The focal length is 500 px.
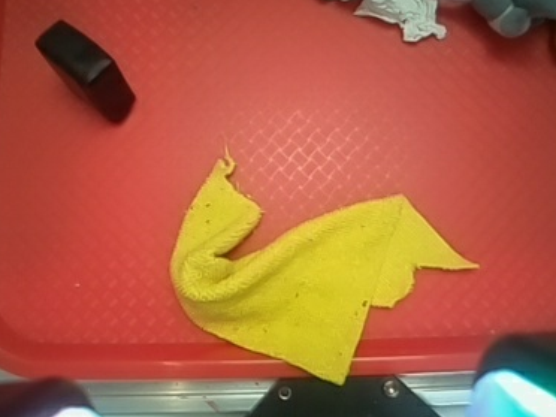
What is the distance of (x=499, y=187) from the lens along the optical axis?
0.325 m

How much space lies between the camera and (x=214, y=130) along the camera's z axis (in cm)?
33.8

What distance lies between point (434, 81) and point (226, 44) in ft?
0.478

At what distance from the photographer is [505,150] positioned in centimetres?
32.9

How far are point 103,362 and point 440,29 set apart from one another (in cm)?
31.3

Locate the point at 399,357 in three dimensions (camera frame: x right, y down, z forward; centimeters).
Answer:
(7.4, 9.1, 29.5)

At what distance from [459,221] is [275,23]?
18.6 centimetres

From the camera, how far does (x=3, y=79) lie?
34.8 cm

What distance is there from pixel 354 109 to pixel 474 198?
0.328 ft

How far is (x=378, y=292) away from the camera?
0.310 m

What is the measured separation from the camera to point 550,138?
329 millimetres

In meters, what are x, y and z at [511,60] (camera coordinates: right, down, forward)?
(0.163, -0.104, 0.338)

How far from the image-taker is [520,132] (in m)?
0.330

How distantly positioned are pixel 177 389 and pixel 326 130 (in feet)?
0.649

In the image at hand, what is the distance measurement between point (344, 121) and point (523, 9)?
0.141 m

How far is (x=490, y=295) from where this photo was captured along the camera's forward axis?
0.315 m

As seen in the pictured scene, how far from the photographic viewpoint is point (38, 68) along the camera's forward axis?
1.143 ft

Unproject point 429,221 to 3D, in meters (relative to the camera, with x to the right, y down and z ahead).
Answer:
(0.100, 0.009, 0.323)
